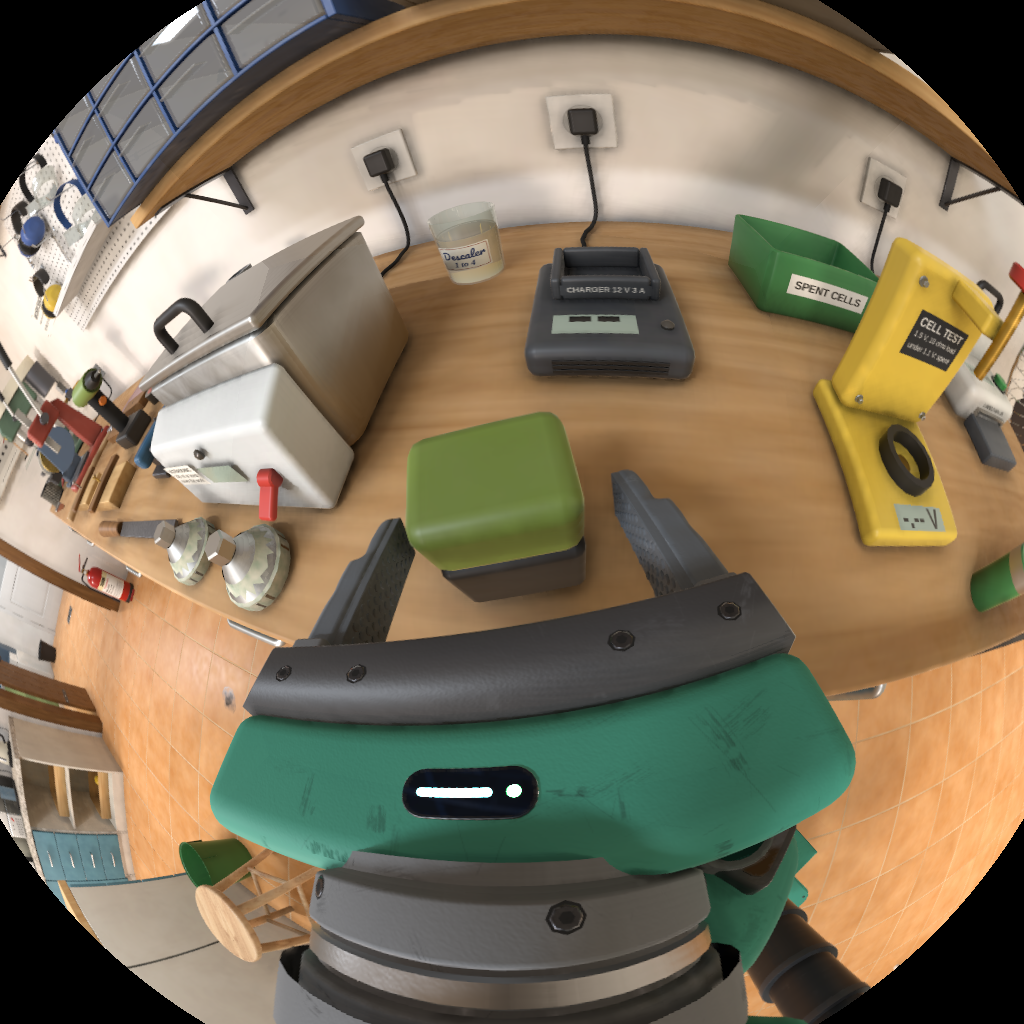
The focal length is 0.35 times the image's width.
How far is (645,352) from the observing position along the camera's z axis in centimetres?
20.8

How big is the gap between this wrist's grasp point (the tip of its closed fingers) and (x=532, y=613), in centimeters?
5.6

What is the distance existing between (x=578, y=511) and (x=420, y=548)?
0.169ft

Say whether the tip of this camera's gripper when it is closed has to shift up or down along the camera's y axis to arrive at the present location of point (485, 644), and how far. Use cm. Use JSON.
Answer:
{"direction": "down", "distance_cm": 2.3}

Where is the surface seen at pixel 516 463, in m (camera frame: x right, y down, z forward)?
(0.001, -0.015, 0.114)

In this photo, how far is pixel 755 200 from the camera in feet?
0.943

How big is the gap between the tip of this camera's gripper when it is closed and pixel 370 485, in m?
0.126

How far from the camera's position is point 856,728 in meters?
0.619

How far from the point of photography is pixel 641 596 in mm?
168

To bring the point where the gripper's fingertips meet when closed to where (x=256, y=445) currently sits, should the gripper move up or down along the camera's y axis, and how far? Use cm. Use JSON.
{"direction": "up", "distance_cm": 4.1}

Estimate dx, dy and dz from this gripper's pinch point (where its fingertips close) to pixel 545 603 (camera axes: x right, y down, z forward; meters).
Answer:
(0.019, 0.045, 0.024)

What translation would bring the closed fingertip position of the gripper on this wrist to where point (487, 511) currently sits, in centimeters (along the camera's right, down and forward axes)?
(-0.5, -0.1, -4.4)

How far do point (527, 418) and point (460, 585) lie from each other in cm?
7.4

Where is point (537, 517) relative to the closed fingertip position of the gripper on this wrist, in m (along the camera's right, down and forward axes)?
(0.010, 0.000, -0.046)

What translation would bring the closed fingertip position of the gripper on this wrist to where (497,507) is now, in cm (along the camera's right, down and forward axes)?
(-0.2, -0.3, -4.4)

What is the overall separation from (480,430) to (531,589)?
0.082 meters

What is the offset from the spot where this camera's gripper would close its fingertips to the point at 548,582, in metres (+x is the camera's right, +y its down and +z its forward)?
(0.019, 0.031, 0.009)

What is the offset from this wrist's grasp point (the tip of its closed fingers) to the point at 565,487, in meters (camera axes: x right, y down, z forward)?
(0.018, -0.009, -0.045)

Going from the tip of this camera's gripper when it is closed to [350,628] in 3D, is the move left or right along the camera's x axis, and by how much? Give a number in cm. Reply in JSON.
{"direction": "left", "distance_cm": 4.6}

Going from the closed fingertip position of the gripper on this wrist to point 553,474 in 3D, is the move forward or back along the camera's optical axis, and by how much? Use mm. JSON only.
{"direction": "back", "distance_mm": 43}
